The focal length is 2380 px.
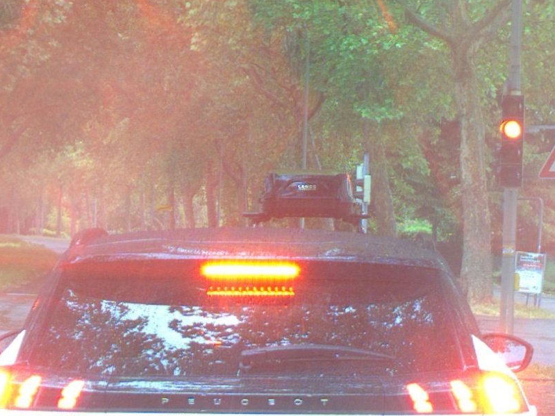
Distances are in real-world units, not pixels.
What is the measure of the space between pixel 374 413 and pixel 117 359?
27.3 inches

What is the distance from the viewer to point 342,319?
20.5ft

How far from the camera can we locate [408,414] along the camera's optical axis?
621 cm

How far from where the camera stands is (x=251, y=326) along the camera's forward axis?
6181 millimetres

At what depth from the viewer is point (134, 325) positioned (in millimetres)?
6292

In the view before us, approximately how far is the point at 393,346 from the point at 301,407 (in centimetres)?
30

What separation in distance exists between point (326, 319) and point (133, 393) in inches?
21.4

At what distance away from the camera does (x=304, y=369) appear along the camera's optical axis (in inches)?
244

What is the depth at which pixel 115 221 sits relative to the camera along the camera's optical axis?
6.24 metres

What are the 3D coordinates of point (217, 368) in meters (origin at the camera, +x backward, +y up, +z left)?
(-6.16, -0.41, 0.16)

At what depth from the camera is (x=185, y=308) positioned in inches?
245

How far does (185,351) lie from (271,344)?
223mm

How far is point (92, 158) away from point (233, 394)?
71cm

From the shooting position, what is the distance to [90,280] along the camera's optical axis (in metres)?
6.35

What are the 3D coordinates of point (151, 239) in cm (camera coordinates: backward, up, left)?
(-620, -8, 33)

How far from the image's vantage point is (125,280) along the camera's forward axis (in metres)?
6.33

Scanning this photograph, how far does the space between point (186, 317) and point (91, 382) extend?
0.31 meters

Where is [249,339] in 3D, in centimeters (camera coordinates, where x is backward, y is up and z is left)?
(-619, -34, 7)
